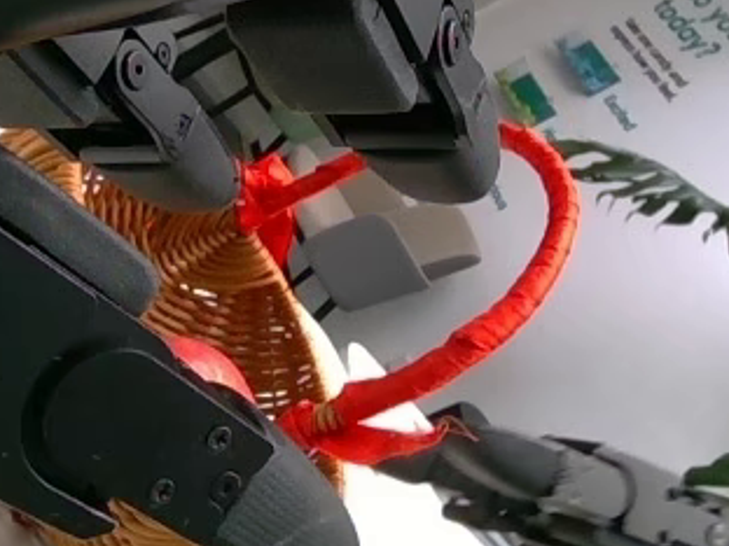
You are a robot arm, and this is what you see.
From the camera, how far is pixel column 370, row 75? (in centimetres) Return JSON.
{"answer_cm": 13.0}
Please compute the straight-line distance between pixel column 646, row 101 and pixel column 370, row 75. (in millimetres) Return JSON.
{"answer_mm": 3422}
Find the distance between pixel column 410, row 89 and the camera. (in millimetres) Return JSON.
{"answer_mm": 134}
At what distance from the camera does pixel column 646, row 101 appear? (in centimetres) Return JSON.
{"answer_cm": 334.3}
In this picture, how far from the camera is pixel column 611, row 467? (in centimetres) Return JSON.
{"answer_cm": 28.5}
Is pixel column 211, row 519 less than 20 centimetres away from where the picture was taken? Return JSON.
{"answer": true}
